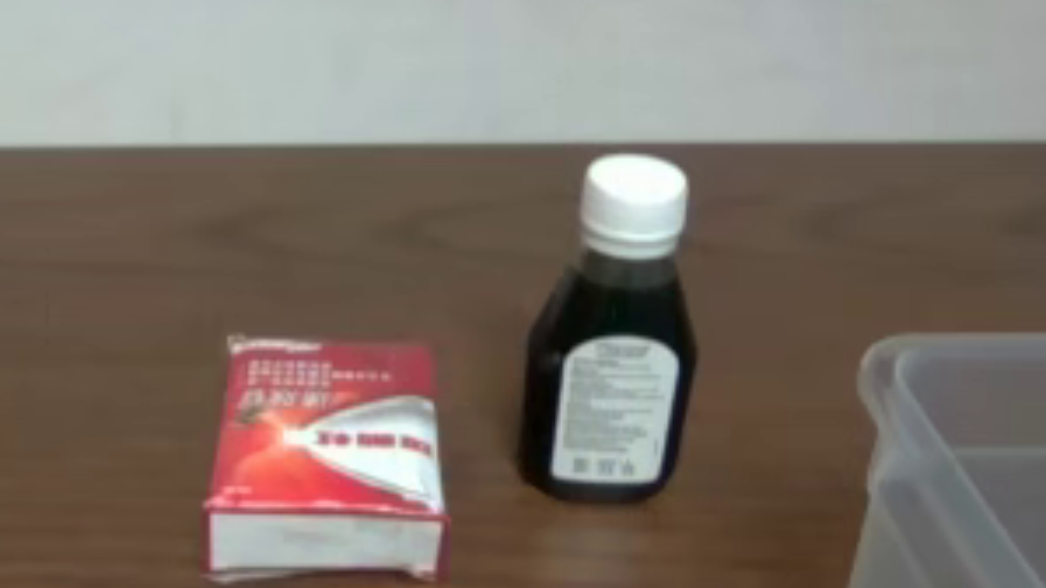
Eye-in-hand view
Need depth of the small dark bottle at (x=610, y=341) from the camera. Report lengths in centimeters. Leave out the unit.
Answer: 34
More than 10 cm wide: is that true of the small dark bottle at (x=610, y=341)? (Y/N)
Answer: N
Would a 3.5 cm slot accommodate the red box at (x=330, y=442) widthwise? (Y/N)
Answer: N
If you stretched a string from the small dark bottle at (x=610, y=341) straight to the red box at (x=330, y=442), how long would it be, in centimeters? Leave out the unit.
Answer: 9
